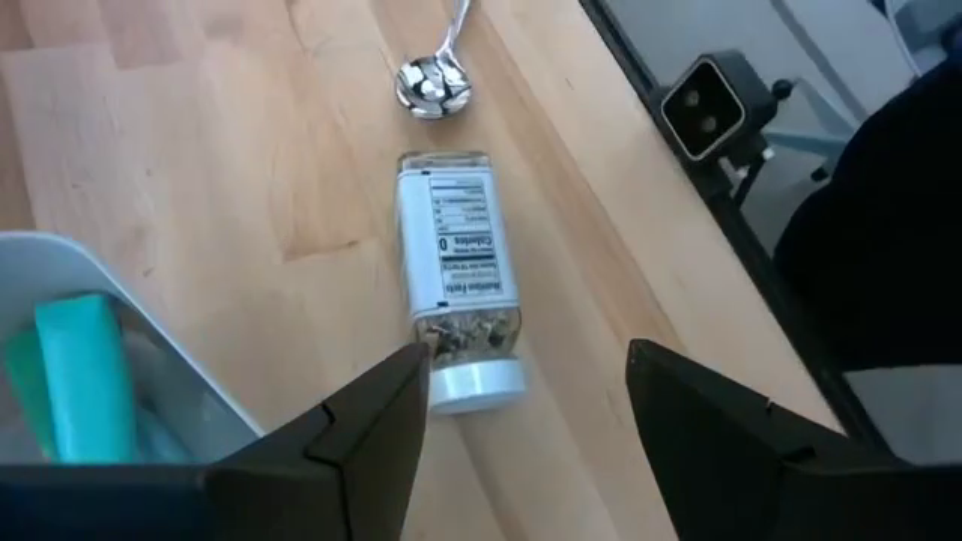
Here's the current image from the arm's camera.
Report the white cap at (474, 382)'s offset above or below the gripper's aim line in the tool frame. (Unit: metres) down 0.040 m
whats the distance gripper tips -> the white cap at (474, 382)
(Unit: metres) 0.069 m
